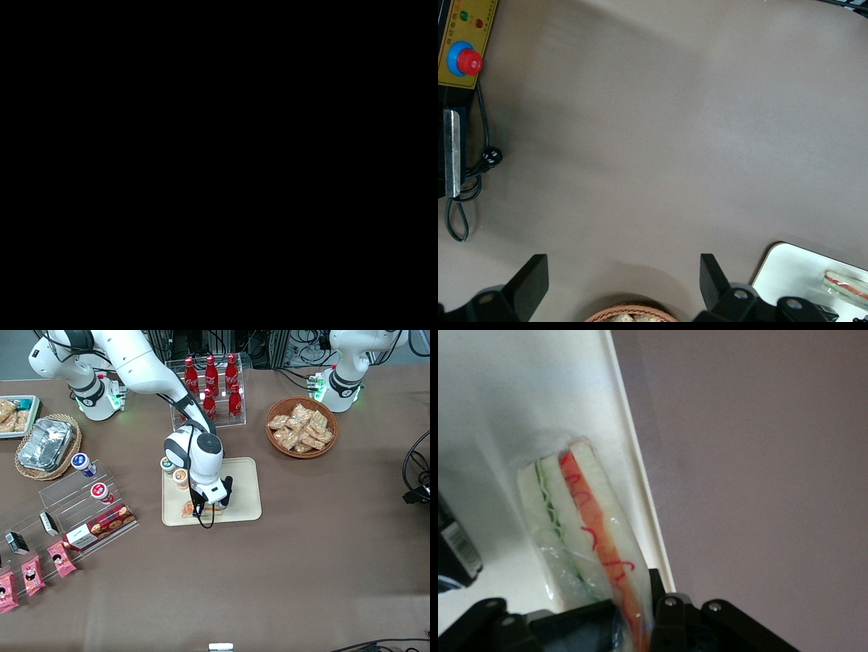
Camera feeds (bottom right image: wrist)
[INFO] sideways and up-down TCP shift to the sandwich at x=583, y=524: 3 cm to the left; 4 cm up.
